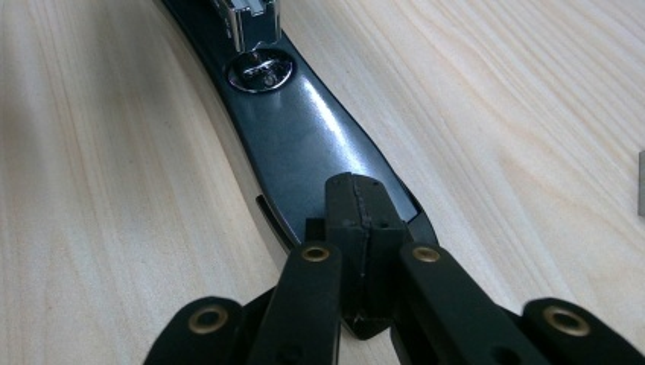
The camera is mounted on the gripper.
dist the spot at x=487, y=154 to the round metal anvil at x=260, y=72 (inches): 4.2
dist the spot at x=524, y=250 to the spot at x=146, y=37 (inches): 7.7
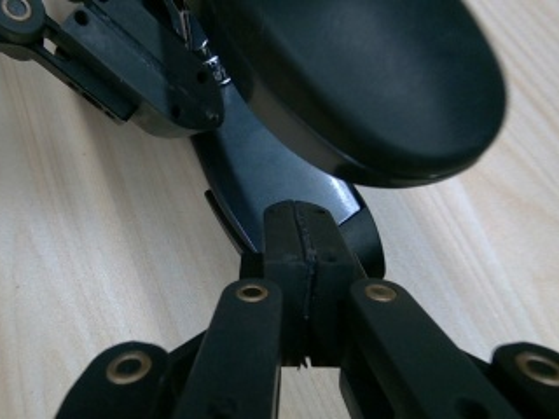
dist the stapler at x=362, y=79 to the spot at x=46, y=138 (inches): 6.0
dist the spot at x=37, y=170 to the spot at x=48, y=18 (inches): 3.6
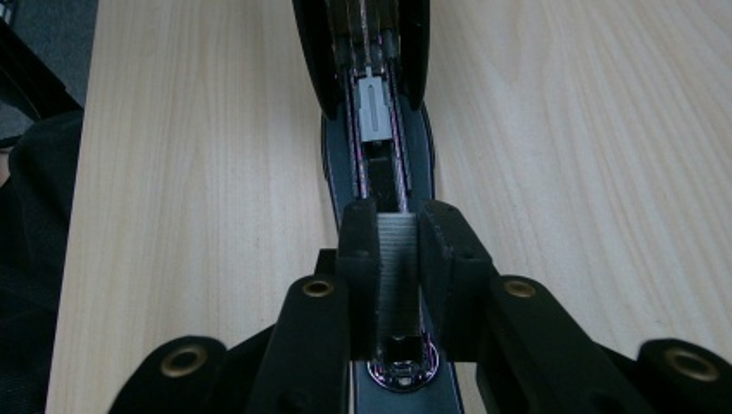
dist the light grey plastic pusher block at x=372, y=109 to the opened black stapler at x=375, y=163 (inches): 0.8
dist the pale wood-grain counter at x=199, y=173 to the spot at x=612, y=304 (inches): 8.1
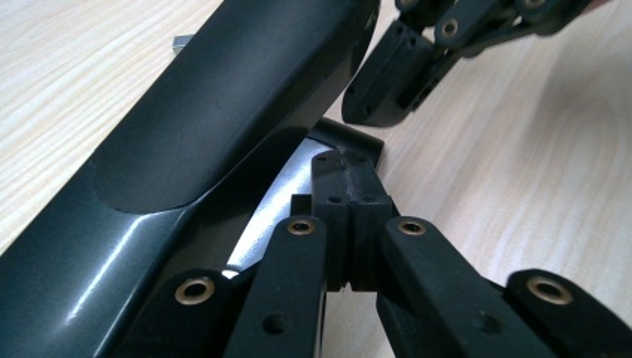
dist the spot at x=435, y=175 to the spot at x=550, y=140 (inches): 2.7
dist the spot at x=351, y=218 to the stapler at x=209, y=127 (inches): 1.6
